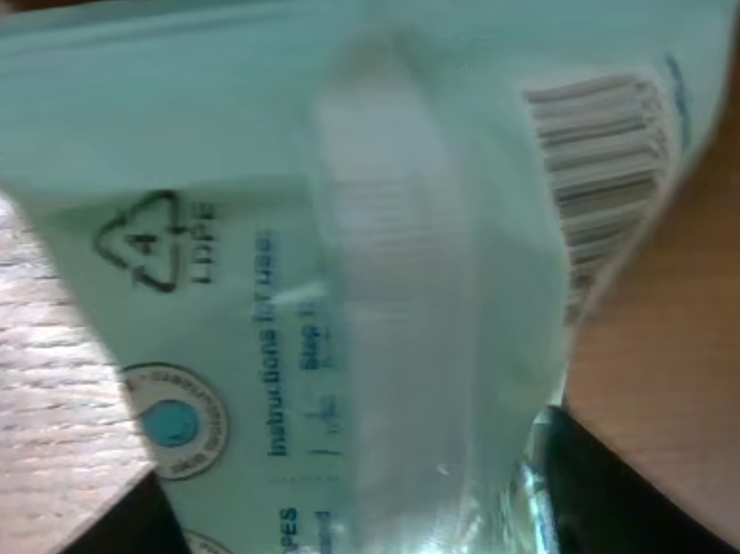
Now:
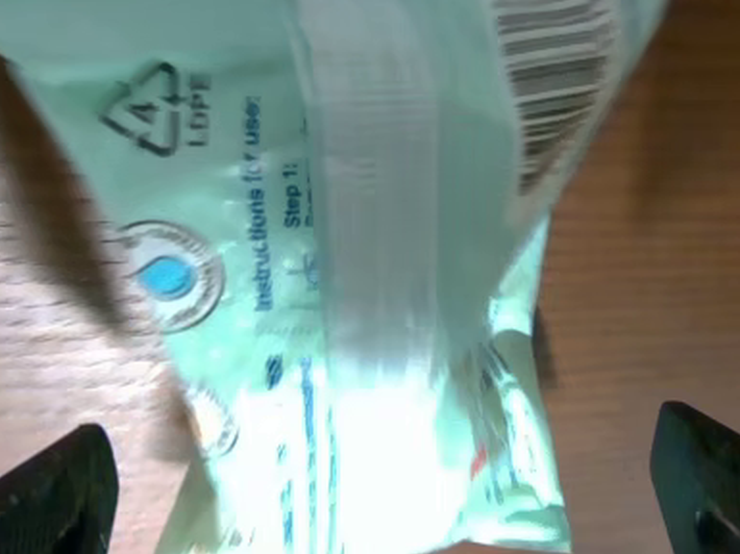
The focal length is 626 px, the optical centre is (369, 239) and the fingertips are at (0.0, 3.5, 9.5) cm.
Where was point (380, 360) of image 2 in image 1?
[409, 512]
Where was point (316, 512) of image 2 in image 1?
out of view
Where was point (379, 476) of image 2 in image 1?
out of view
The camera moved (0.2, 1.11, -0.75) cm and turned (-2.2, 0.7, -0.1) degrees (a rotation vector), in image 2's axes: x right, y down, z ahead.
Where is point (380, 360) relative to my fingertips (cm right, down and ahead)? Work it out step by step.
Same point in image 1: (409, 512)
Lens distortion: small
With the camera's turn undone = (409, 512) rotated by (2.2, -0.7, 0.1) degrees = (400, 484)
Disparity in y = 484 − 360 = 124 px
Pixels from centre = 484 − 239 = 245 px
Depth = (focal length × move down − pixels from centre × move ahead) ÷ disparity = (626 × 1.11 − 245 × (-0.75)) ÷ 124 = (694.86 − (-183.75)) ÷ 124 = 878.61 ÷ 124 = 7.1 cm
Right of the camera = (x − centre x) × depth ÷ focal length = (380 − 369) × 7.1 ÷ 626 = 0.1 cm
Down from the camera = (y − centre y) × depth ÷ focal length = (360 − 239) × 7.1 ÷ 626 = 1.4 cm
Offset = (right, down, depth) − fingertips = (0.1, 1.4, 7.1) − (0.0, 3.5, 9.5) = (0.1, -2.1, -2.4) cm
Would closing now pinch that exact spot? no
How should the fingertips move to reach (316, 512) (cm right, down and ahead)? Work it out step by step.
Same point in image 1: out of view, so can't triangulate
Depth by eye ≈ 8.7 cm
Right of the camera = (x − centre x) × depth ÷ focal length = (316 − 369) × 8.7 ÷ 626 = -0.7 cm
Down from the camera = (y − centre y) × depth ÷ focal length = (512 − 239) × 8.7 ÷ 626 = 3.8 cm
Offset = (right, down, depth) − fingertips = (-0.7, 3.8, 8.7) − (0.0, 3.5, 9.5) = (-0.7, 0.3, -0.8) cm
Would closing now pinch that exact spot? yes
